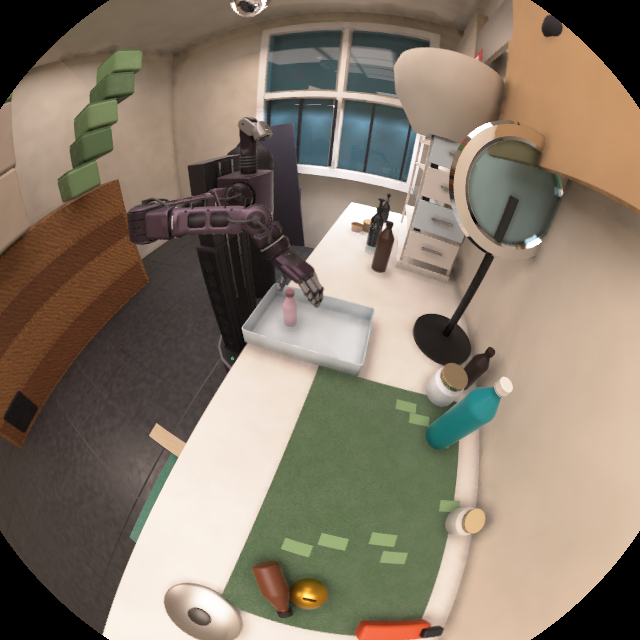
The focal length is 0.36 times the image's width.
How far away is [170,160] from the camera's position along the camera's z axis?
2.213m

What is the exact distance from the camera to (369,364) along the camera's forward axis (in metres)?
0.664

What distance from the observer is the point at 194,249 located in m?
2.625

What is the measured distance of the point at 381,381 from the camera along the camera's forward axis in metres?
0.625

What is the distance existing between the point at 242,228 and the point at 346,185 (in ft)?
7.018

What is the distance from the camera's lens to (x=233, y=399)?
548 millimetres

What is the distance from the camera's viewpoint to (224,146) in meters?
2.069

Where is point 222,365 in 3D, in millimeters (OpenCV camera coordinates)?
(-688, 321, 1510)

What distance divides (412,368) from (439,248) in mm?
593

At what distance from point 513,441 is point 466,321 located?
57.6 centimetres

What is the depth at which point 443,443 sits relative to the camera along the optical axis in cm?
44.2

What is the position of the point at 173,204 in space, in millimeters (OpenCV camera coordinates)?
(-338, -267, 412)

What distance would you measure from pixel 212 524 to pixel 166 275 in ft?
8.541

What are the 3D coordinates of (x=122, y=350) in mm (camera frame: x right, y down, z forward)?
(-1689, 261, 1456)

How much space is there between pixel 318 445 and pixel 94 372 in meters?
2.060

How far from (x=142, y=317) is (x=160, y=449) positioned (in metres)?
1.296

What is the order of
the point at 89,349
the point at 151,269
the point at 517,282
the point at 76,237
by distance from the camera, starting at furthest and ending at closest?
the point at 151,269 → the point at 89,349 → the point at 76,237 → the point at 517,282

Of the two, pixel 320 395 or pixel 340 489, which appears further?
pixel 320 395

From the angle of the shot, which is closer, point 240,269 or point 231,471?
point 231,471

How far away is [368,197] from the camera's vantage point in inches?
83.94

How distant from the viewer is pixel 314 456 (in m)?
0.461

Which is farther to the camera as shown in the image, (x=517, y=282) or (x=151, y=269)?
(x=151, y=269)

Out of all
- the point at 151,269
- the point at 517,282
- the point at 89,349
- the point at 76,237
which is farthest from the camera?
the point at 151,269
